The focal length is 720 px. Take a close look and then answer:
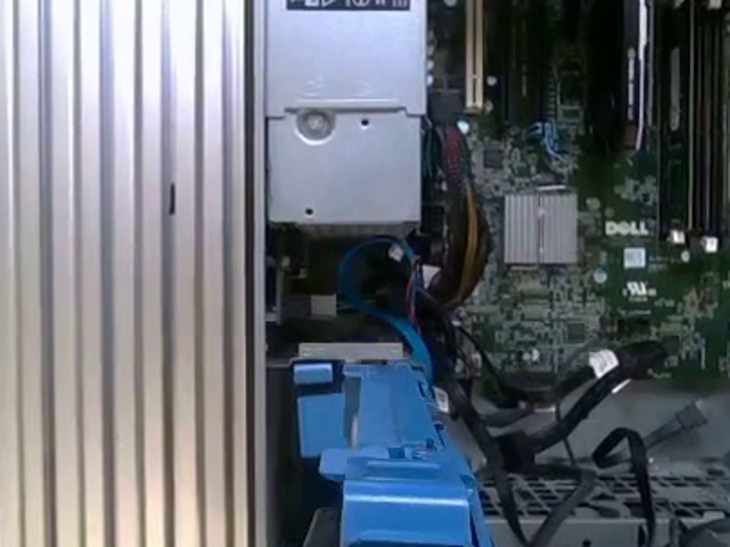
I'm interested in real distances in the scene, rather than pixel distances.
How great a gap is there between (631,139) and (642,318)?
12.1cm

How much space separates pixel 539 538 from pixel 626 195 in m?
0.246

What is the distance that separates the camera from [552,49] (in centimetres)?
44.0

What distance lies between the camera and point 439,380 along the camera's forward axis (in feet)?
1.285

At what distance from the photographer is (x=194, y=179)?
45.9 centimetres

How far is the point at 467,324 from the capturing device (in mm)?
438

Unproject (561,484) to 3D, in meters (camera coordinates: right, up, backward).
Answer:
(0.117, -0.127, -0.426)

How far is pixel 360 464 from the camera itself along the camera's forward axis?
5.22 inches

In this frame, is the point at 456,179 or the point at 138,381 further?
the point at 138,381

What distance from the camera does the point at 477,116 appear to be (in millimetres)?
439

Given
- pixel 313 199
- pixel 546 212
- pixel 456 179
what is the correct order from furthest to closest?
pixel 546 212 > pixel 456 179 > pixel 313 199

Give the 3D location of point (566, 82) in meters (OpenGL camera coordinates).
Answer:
(0.120, 0.115, -0.440)

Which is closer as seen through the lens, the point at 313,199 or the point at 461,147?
the point at 313,199

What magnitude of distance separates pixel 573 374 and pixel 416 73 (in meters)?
0.228

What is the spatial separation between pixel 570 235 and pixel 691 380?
4.82 inches

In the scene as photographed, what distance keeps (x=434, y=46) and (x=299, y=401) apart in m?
0.244

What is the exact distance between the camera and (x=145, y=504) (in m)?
0.452

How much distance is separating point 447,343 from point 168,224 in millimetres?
198

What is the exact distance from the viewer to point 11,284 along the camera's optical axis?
45.3 centimetres

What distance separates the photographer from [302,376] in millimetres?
297

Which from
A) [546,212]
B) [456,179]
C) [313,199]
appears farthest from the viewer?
[546,212]

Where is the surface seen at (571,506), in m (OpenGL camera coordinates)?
(0.079, -0.090, -0.272)

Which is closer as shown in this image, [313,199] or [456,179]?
[313,199]
